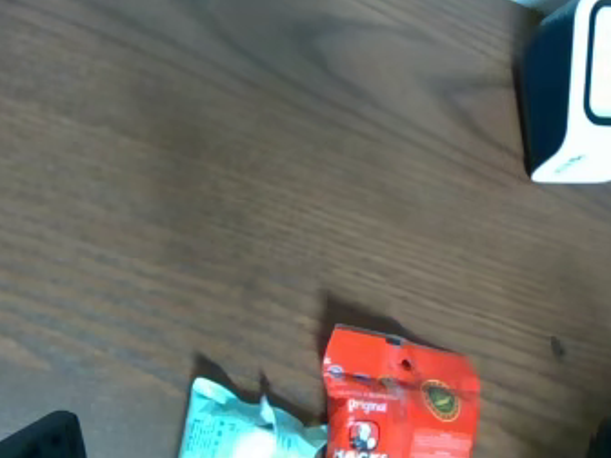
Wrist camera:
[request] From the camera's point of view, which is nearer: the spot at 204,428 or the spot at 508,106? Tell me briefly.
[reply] the spot at 204,428
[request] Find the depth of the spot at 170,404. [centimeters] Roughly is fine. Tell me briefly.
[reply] Around 34cm.
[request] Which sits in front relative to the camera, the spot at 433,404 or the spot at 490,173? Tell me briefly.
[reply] The spot at 433,404 is closest.
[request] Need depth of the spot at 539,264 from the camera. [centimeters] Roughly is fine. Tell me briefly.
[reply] 43cm, roughly.
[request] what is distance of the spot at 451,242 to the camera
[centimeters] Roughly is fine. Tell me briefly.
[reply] Depth: 42cm.
